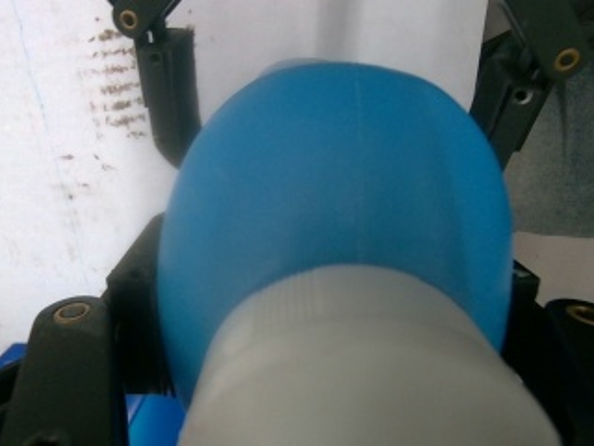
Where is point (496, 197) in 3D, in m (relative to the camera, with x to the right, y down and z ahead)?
(0.041, -0.005, 0.086)

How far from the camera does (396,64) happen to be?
10.43 inches

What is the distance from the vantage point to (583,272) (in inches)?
41.57

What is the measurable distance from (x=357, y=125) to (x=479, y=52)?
0.742 ft

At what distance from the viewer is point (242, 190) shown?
8.1 cm

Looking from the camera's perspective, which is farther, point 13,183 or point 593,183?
point 593,183

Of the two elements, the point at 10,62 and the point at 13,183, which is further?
the point at 13,183

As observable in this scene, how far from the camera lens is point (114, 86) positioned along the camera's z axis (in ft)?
0.885

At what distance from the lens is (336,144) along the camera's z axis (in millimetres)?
80

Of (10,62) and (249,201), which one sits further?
(10,62)

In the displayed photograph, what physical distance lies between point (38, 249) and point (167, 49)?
283mm

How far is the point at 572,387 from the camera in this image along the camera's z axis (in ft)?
0.238

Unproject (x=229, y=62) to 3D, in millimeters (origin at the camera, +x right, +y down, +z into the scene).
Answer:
(-45, -107, 264)

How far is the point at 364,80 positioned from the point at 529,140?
0.366 meters

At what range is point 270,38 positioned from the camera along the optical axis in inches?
10.19

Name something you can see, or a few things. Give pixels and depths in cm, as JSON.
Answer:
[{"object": "bottle", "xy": [344, 186], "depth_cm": 7.9}]

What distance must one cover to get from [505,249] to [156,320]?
0.077 meters

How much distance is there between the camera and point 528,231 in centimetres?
44.8
